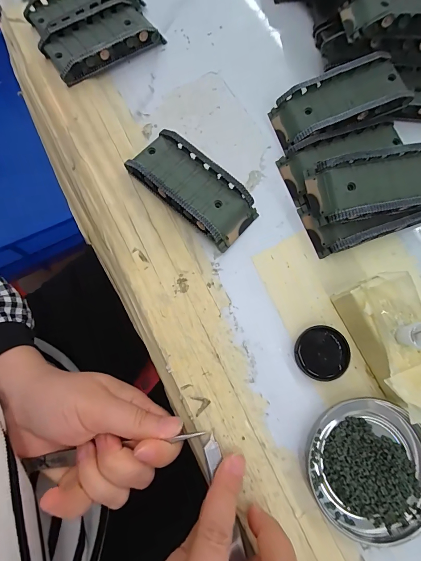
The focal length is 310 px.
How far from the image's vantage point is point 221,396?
209 millimetres

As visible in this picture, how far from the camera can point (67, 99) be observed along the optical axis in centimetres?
25.7

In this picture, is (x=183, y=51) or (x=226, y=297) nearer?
(x=226, y=297)

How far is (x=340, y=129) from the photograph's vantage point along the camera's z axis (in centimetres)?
23.6

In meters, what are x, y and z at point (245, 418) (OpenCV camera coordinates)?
(0.023, 0.091, 0.205)

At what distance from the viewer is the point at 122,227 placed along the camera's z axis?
0.762ft

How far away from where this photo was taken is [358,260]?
0.232 metres

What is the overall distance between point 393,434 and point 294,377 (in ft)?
0.235

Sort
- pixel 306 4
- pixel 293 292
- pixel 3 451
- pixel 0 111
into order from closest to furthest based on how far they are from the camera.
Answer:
pixel 3 451, pixel 293 292, pixel 306 4, pixel 0 111

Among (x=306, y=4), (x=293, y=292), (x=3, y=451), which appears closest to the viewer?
(x=3, y=451)

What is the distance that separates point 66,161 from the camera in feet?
0.810

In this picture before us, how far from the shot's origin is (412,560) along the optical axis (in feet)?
0.615

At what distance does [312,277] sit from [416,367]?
84 mm

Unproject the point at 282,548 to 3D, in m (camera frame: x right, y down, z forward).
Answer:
(0.035, 0.132, 0.153)

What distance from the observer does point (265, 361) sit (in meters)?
0.214

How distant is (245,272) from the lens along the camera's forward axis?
228 mm

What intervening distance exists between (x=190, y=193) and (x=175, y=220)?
0.023 metres

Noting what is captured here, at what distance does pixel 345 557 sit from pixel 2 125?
749mm

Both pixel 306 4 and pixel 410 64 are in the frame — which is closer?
pixel 410 64

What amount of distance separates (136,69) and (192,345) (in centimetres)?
24.3

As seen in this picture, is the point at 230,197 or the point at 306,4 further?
the point at 306,4

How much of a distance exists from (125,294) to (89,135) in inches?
5.17

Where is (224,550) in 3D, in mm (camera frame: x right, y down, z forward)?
(7, 136, 156)
